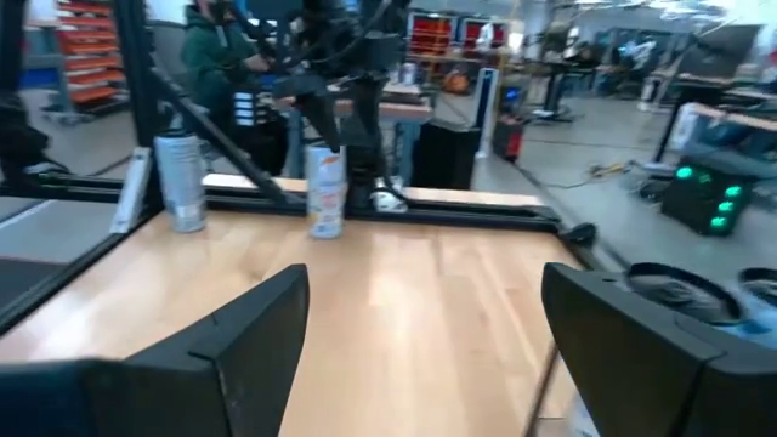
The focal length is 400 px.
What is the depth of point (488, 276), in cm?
58.8
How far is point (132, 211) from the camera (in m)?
0.639
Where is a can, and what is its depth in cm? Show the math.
Position in the image: (176, 145)
Endpoints: (176, 131), (188, 232)
Apparent size = √((188 - 176)² + (232 - 131)²) = 102 px
Physical size ≈ 15.8 cm
Depth = focal length · physical size / apparent size = 400 · 15.8 / 102 = 62.0 cm
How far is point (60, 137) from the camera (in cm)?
355.4
